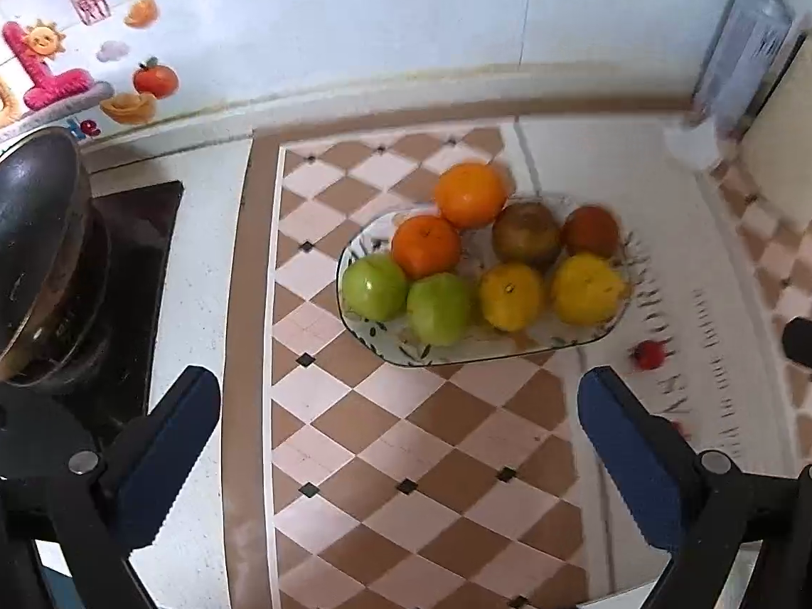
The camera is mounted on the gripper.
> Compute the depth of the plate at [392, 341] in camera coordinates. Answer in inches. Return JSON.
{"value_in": 14.7}
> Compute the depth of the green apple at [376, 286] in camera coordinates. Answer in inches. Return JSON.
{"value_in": 13.8}
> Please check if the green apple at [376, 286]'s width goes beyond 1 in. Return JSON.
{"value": true}
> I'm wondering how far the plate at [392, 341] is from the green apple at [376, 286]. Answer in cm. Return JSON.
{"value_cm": 5.7}
